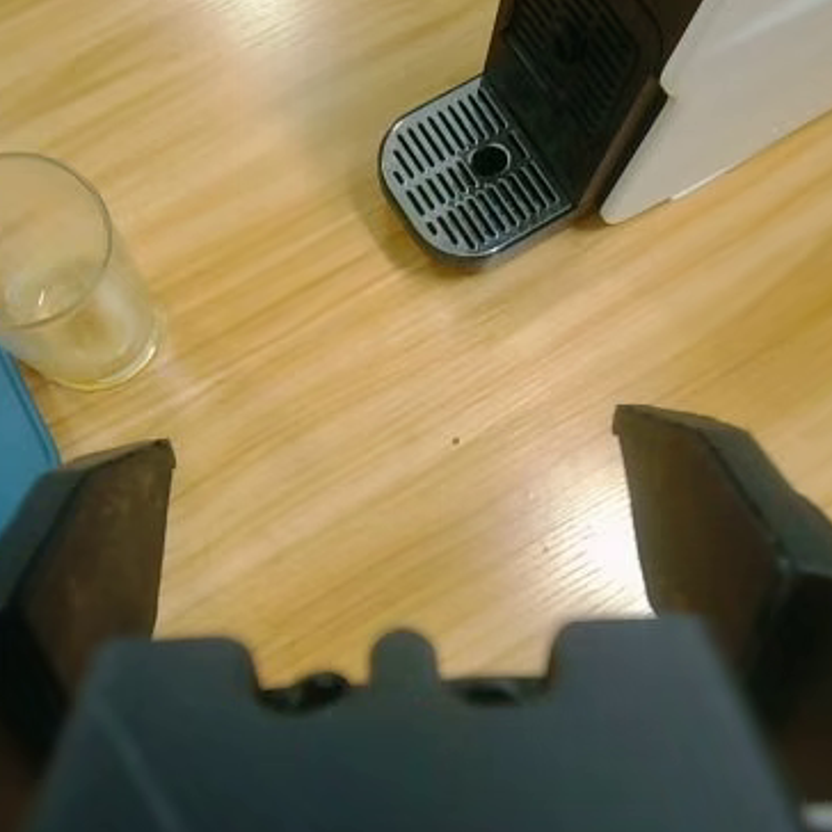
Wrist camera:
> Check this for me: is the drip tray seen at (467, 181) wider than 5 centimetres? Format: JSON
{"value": true}
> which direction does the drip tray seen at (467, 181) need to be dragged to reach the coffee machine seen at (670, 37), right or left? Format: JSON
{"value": "right"}
